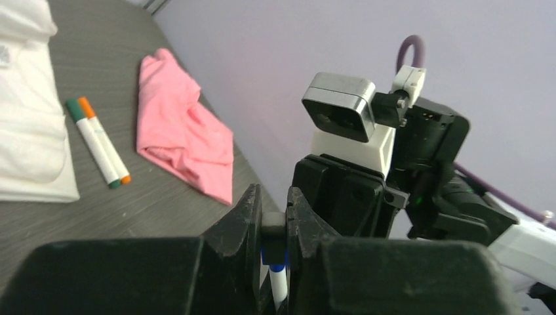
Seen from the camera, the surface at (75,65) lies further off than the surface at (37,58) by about 6 cm.
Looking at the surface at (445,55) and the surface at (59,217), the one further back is the surface at (445,55).
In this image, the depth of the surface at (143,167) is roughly 39 cm.
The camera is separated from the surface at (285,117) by 66 cm.
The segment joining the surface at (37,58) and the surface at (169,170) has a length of 20 cm.
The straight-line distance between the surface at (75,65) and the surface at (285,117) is 41 cm.
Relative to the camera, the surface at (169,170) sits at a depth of 42 cm.
